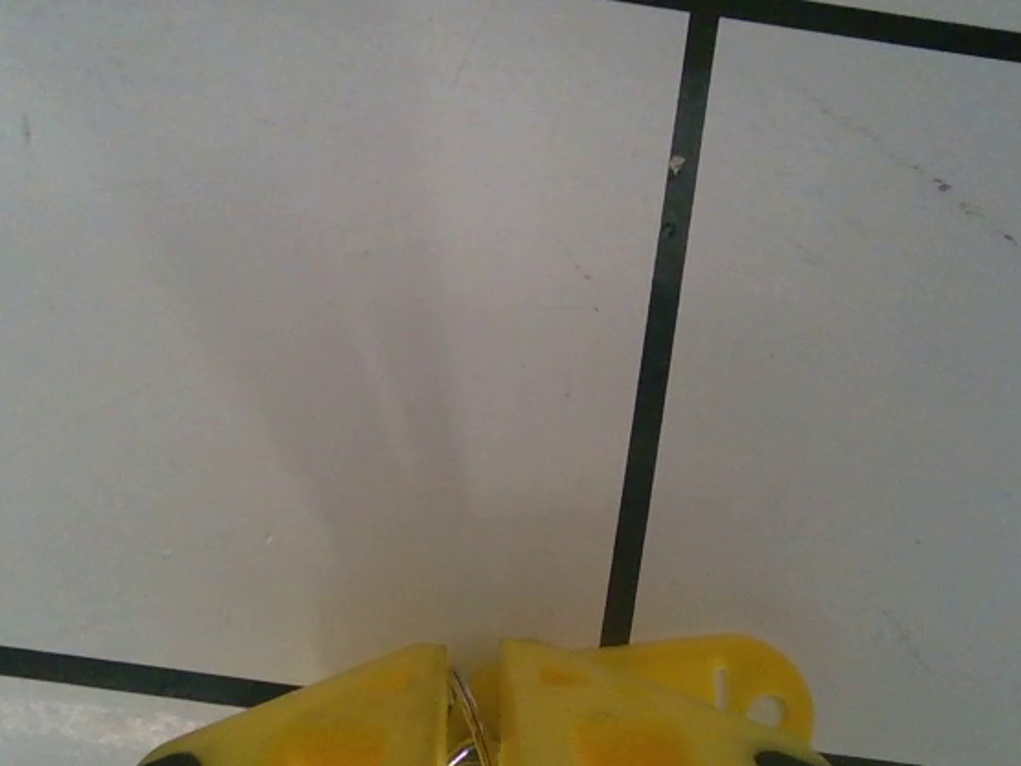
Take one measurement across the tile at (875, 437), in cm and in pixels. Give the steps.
True size ≈ 9.5 cm
Endpoints: (833, 751), (927, 54)
Size in the image = sqrt((927 - 833)^2 + (751 - 54)^2) = 703 px
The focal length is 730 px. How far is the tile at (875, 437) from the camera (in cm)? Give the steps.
Depth = focal length * true size / size in the image = 730 * 9.5 / 703 = 9.9 cm
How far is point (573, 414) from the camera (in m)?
0.096
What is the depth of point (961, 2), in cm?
9.6
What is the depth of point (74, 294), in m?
0.095
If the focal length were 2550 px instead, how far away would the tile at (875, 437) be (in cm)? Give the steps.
Depth = focal length * true size / size in the image = 2550 * 9.5 / 703 = 34.5 cm
